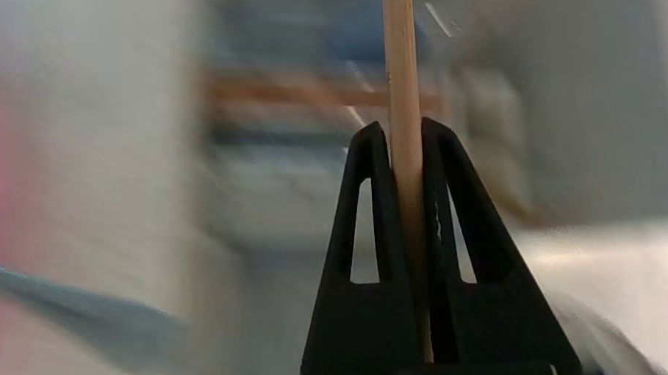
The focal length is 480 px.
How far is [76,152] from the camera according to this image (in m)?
0.207

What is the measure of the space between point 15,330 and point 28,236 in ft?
0.119

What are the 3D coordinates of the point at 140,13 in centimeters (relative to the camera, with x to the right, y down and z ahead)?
(-8.9, -8.0, 22.0)

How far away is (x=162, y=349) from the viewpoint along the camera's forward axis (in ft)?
0.641

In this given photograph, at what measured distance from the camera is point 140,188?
0.677ft

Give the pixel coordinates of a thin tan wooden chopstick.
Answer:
(400, 28)

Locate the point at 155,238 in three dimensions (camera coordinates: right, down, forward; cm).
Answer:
(-7.4, 2.1, 20.3)

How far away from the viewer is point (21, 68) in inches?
8.34

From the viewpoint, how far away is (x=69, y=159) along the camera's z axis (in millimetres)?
206

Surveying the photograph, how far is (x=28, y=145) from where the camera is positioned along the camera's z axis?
20.6cm

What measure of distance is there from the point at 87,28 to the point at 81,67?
0.063 ft

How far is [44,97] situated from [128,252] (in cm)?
7.8

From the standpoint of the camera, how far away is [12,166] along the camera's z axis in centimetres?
20.3

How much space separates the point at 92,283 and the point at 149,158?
2.17 inches

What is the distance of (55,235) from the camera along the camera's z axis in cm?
20.0
